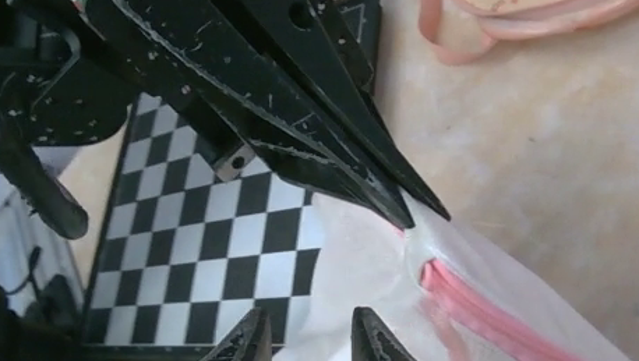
Out of the spot at x=544, y=268 and the spot at x=163, y=197, closest to the camera is the spot at x=544, y=268.
The spot at x=602, y=35 is at a depth of 39.8 cm.
The Euclidean distance from the spot at x=163, y=197 to the spot at x=85, y=333 measures 15.1 cm.
The direct distance between the spot at x=523, y=234 and the spot at x=617, y=303 works out to 6.9 cm.
